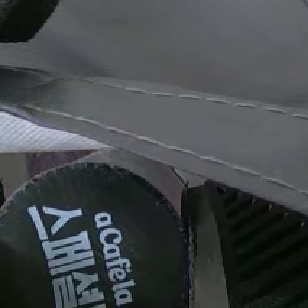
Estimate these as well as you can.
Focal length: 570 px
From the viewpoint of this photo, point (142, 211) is 101 millimeters away.
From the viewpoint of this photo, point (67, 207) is 100 millimeters away.
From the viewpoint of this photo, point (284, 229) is 99 millimeters away.
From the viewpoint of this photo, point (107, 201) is 100 millimeters away.
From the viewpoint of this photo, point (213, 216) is 103 millimeters away.
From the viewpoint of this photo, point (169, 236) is 101 millimeters away.
